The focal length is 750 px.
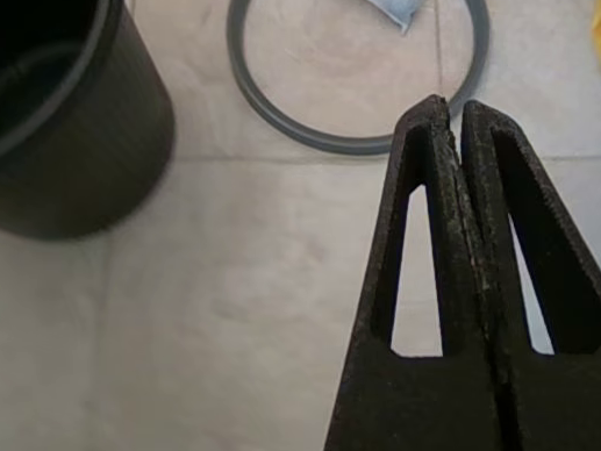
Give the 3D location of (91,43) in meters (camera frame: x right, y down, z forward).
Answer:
(-0.121, -0.107, 0.448)

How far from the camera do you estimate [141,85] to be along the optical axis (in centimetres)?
56.5

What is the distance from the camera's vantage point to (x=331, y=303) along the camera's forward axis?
677 mm

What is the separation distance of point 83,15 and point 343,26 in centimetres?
24.0

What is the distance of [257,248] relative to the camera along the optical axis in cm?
69.3

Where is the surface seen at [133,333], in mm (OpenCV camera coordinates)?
(-142, 91, 684)

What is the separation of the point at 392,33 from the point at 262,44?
128 millimetres

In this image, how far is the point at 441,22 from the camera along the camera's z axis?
2.377 feet

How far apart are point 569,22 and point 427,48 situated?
149 mm

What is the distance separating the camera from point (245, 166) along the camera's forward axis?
0.709m

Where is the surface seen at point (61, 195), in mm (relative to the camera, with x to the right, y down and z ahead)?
(-167, -22, 556)

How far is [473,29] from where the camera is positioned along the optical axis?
0.721m

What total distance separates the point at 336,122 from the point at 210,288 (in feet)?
0.626

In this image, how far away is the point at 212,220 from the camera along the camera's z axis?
701 millimetres

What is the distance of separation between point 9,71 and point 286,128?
267 millimetres

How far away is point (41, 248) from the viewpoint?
2.317 feet

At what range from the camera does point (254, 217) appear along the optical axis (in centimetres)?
69.9

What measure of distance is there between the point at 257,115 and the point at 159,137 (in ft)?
0.340
